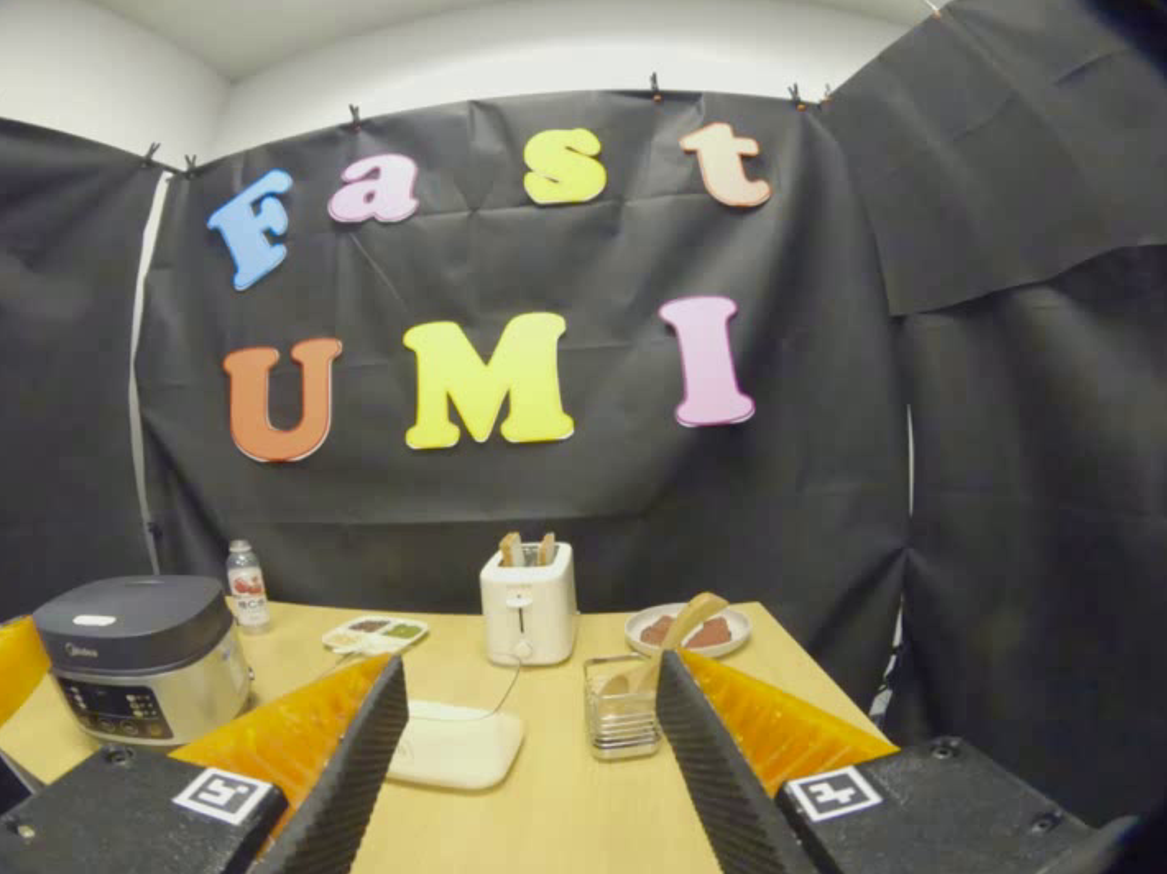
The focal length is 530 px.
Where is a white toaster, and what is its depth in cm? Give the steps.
Position in the image: (530, 593)
Opposite edges: (482, 608), (575, 601)
Span in the image = √((575 − 482)² + (608 − 601)²) = 93 px
Physical span ≈ 13.9 cm
Distance from the camera = focal length × physical span ÷ span in the image = 530 × 13.9 ÷ 93 = 79.2 cm
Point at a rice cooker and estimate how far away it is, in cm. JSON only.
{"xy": [150, 671], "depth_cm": 39.9}
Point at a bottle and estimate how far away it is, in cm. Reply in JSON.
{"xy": [245, 577], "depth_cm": 85.2}
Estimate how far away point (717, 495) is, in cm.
104.6
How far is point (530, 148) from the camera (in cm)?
115.3
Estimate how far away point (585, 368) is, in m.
1.109
